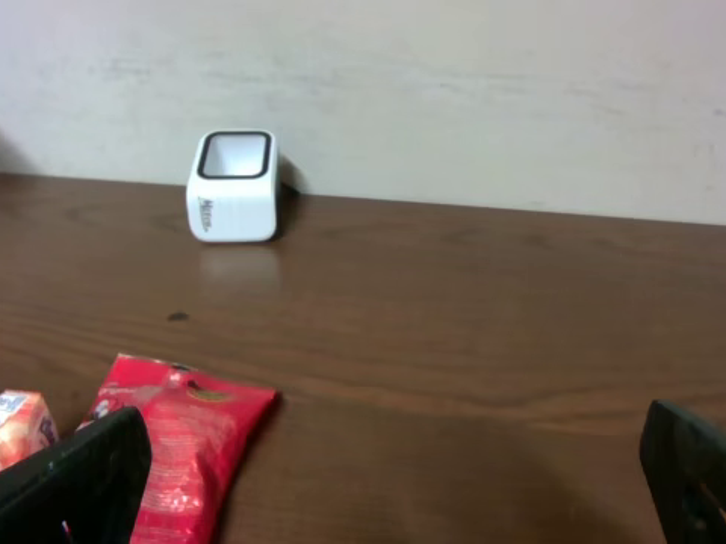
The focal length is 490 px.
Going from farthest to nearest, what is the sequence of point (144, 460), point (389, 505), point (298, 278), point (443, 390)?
1. point (298, 278)
2. point (443, 390)
3. point (389, 505)
4. point (144, 460)

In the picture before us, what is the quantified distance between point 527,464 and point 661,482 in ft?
0.699

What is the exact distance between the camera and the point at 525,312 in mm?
407

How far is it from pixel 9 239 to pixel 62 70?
0.730 feet

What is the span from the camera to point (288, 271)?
0.467m

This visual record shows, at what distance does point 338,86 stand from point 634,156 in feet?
1.127

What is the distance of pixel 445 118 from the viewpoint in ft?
1.805

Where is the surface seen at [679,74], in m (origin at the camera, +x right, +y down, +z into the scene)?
(0.329, -0.205, 0.488)

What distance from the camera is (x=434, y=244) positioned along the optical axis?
51.0 centimetres

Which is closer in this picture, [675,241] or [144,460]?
[144,460]

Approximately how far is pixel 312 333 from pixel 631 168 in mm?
414

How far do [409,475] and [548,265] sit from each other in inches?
10.98

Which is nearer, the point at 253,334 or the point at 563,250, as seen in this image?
the point at 253,334

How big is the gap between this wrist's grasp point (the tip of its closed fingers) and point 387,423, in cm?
22.1

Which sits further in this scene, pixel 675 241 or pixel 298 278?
pixel 675 241

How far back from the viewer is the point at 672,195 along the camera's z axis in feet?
1.808

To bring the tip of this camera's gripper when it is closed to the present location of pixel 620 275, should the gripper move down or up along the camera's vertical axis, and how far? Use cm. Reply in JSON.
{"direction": "up", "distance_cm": 3.1}

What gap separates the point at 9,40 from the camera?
59.5cm

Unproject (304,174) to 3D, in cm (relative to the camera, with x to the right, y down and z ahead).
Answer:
(-7.1, -12.1, 61.6)

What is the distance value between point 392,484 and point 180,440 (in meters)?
0.115

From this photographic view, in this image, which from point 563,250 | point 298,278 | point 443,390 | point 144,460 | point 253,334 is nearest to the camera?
point 144,460

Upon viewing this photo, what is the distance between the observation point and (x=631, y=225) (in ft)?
1.802

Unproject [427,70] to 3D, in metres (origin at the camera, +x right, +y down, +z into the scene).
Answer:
(0.070, -0.219, 0.528)

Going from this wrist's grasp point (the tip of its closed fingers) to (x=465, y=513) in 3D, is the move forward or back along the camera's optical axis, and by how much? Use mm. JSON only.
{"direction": "forward", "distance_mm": 159}

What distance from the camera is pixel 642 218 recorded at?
567 mm

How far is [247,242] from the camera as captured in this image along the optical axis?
515mm

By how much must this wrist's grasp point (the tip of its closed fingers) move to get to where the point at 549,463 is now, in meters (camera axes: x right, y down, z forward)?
(0.104, 0.077, 0.184)
